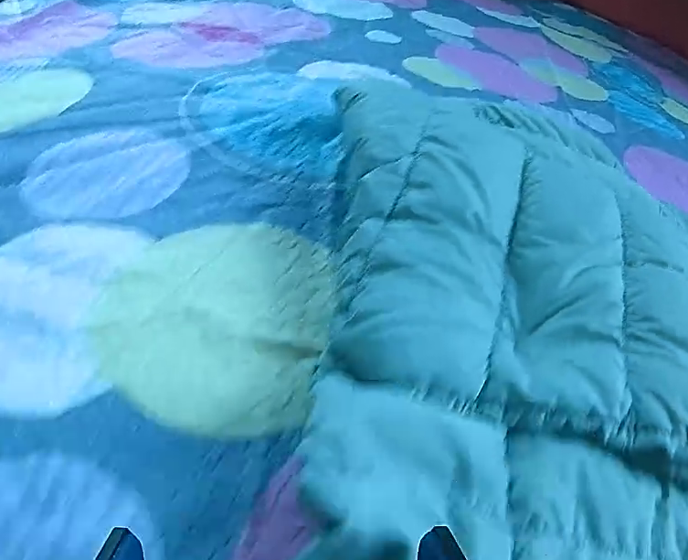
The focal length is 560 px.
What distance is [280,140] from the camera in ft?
0.974

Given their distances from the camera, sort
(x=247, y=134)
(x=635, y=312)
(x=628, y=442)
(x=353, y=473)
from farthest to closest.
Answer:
(x=247, y=134) > (x=635, y=312) > (x=628, y=442) > (x=353, y=473)

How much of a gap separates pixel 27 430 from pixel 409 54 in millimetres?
438

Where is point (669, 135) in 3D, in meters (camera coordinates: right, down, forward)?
(0.338, -0.166, 0.509)

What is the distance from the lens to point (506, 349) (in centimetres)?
18.3

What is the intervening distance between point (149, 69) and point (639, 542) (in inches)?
14.92

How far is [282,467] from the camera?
6.29 inches

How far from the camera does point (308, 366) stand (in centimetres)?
19.0

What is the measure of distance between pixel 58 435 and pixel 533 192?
20.9 cm

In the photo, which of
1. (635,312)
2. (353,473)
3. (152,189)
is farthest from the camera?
(152,189)

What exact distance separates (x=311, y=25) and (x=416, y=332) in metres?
0.412

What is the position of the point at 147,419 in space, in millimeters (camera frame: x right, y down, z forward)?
(-60, 41, 161)

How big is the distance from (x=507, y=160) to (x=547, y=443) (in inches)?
5.46

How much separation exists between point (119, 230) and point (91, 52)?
237 millimetres

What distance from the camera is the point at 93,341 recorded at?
17.7 centimetres

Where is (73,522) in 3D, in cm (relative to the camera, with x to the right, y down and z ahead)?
(-7.4, 6.4, 13.1)

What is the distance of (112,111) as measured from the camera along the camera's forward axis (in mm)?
298

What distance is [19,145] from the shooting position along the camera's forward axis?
10.19 inches

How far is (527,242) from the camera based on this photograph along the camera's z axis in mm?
217

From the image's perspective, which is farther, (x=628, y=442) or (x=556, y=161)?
(x=556, y=161)

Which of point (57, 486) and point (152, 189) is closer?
point (57, 486)

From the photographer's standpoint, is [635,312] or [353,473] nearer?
[353,473]

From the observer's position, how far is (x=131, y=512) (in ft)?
0.452
